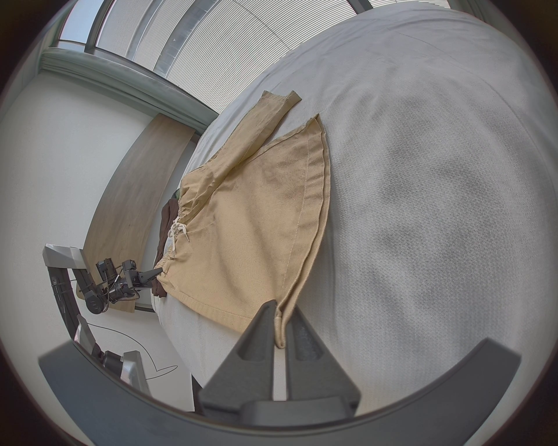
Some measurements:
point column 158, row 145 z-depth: 90.2 cm
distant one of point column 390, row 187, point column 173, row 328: point column 173, row 328
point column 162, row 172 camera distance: 91.0 cm
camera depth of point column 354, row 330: 8.5 cm
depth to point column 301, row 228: 13.1 cm
